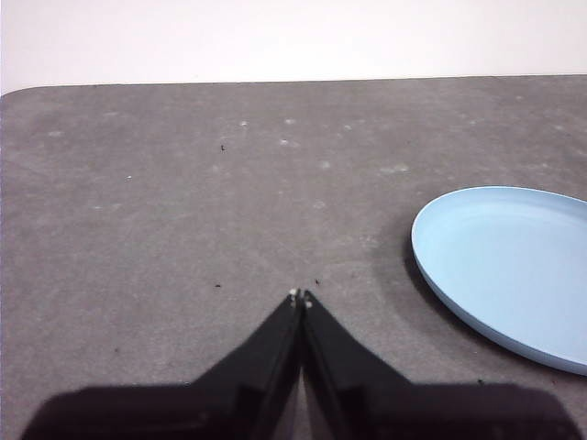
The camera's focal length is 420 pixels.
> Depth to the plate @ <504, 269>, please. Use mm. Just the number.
322
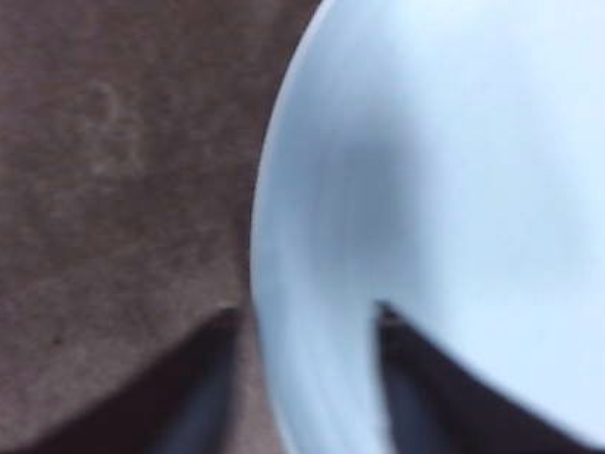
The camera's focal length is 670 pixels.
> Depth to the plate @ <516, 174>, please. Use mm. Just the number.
170
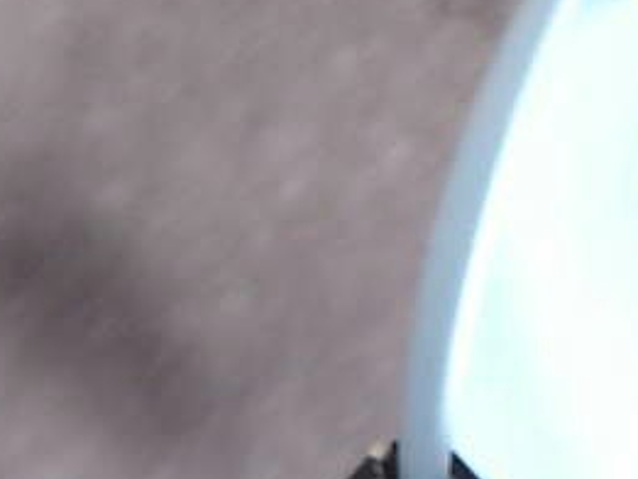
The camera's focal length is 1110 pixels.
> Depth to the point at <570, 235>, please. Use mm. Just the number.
150
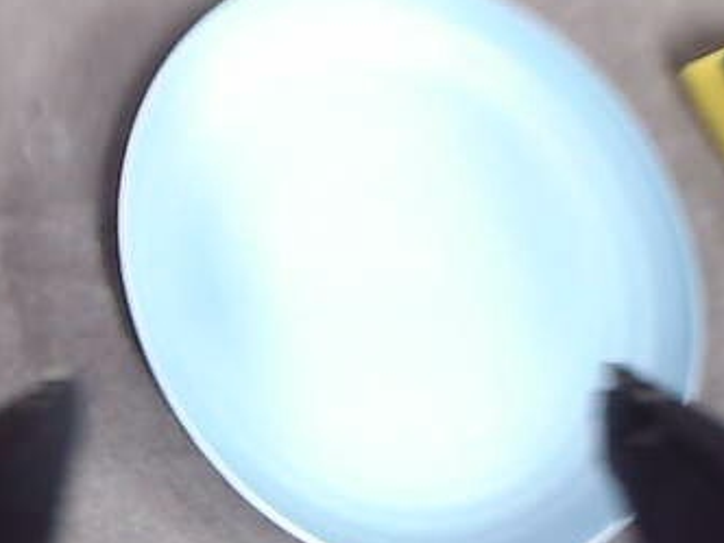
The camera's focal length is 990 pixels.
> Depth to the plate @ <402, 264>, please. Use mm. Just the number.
329
